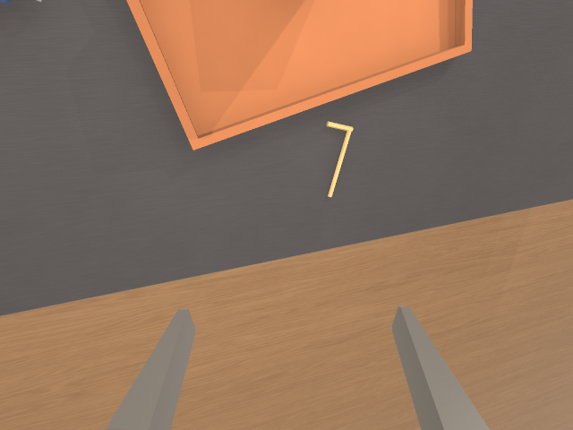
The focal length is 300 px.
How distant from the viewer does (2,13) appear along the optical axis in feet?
0.614

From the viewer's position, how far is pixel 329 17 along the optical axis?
0.777 ft

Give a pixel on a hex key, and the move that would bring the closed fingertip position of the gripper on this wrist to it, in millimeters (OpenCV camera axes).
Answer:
(342, 153), offset (50, -99, 165)

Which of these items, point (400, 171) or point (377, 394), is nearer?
point (400, 171)

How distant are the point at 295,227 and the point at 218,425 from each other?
155.5 cm

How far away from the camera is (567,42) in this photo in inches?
12.26

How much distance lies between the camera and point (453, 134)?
0.319 metres

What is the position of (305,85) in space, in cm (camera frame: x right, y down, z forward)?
(1.6, -10.7, 25.3)

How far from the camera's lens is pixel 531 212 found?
1.460 meters

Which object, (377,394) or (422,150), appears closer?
(422,150)

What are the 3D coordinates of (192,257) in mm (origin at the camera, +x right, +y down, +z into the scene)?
(-90, 41, 292)

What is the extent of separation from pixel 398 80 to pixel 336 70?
6.5cm

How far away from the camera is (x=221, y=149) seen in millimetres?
258

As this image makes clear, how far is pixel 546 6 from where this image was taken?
0.288 m

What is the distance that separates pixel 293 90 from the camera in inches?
9.90

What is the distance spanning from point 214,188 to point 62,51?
0.453 feet

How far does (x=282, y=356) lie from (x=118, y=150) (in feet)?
4.403
